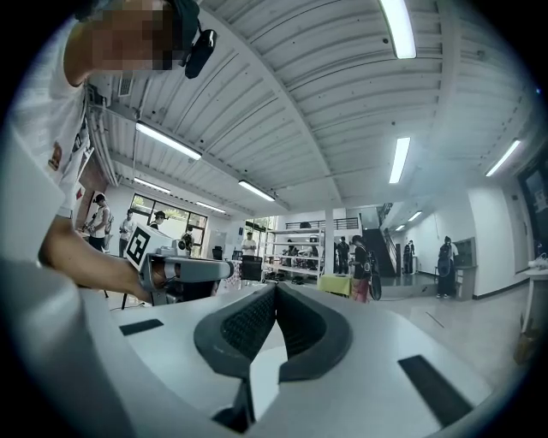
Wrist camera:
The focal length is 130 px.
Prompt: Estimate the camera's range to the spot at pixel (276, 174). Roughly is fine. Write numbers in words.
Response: two hundred ninety-six centimetres

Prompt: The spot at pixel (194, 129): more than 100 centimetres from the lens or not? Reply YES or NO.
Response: YES

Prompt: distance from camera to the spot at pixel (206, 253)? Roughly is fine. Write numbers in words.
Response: five hundred nine centimetres

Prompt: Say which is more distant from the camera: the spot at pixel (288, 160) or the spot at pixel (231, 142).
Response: the spot at pixel (288, 160)

